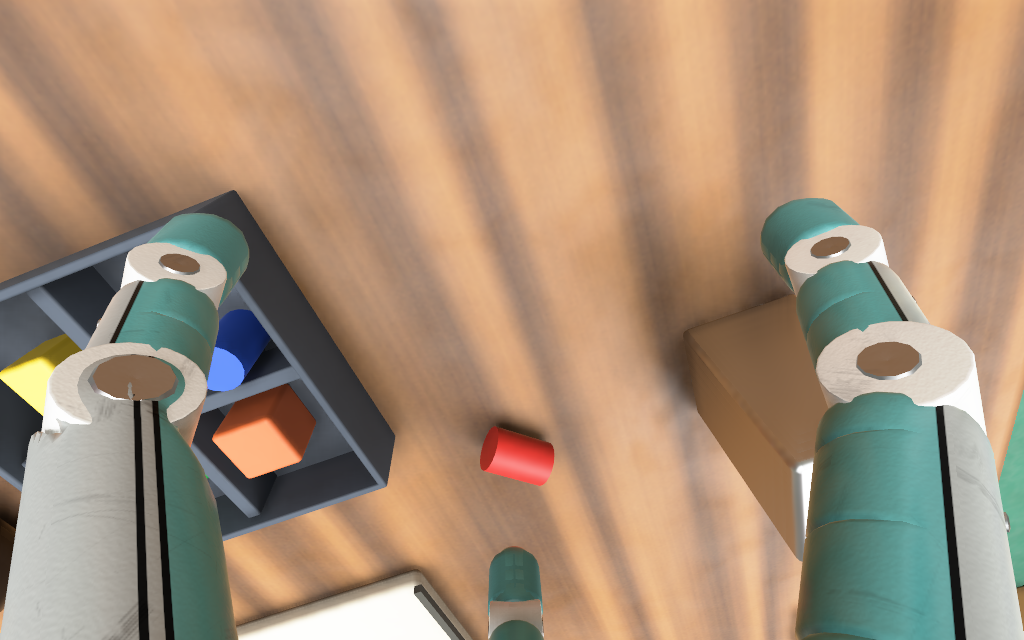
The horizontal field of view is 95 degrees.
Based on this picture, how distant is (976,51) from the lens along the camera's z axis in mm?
159

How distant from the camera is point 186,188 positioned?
0.512 ft

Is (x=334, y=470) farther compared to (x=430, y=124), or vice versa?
(x=334, y=470)

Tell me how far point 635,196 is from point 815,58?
2.79 inches

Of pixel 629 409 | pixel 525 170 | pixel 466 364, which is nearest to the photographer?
pixel 525 170

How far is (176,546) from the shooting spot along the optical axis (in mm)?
52

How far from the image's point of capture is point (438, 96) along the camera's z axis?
150 mm

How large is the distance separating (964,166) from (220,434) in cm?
29.7

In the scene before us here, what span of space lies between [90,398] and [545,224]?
0.457 feet

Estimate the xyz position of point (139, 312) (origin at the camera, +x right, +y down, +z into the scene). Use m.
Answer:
(-0.061, -0.001, 0.077)

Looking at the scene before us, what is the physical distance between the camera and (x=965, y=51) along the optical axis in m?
0.159

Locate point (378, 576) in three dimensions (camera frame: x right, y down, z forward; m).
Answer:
(-0.075, 0.144, 0.264)

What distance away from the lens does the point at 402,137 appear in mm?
155

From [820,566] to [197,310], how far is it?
3.97 inches

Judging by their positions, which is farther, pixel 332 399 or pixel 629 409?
pixel 629 409

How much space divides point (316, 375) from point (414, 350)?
4.1 cm

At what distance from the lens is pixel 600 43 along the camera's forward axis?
147 millimetres

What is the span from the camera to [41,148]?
0.147 meters

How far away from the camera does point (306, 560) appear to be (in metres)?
0.251

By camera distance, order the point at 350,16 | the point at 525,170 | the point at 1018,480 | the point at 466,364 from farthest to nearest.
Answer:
the point at 1018,480 → the point at 466,364 → the point at 525,170 → the point at 350,16

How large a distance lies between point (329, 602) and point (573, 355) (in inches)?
7.84

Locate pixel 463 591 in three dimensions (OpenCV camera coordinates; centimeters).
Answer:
(-2.9, 16.0, 27.8)

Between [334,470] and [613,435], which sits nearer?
[334,470]
